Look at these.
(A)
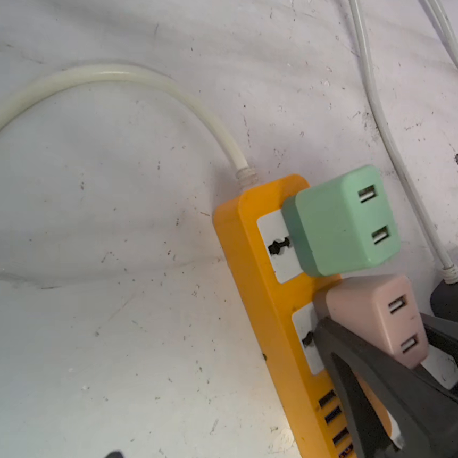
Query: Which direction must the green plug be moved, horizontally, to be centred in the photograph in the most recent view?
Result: Left.
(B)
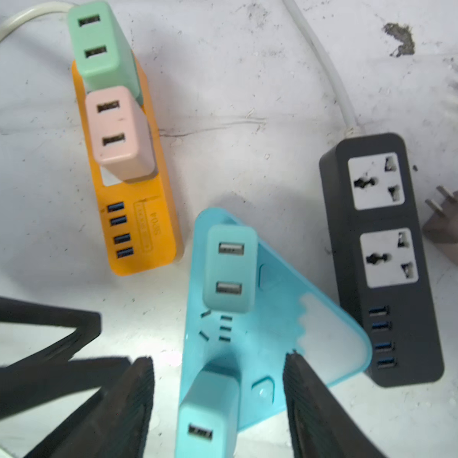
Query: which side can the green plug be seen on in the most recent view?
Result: Left.
